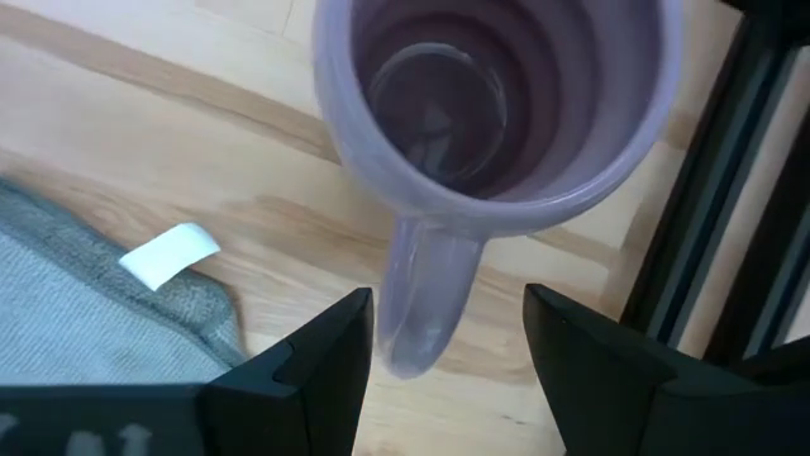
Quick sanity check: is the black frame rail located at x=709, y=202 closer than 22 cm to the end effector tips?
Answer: Yes.
